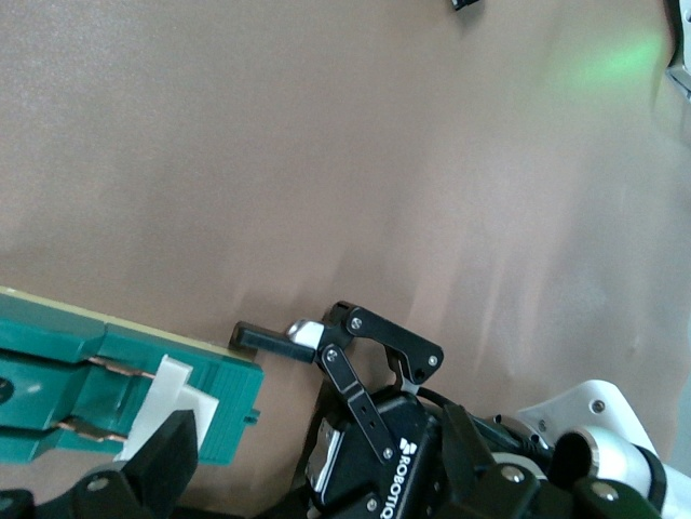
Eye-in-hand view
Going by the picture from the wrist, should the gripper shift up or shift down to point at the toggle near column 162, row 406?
up
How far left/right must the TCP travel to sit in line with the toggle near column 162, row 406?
left: 0.055 m
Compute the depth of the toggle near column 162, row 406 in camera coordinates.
0.148 m
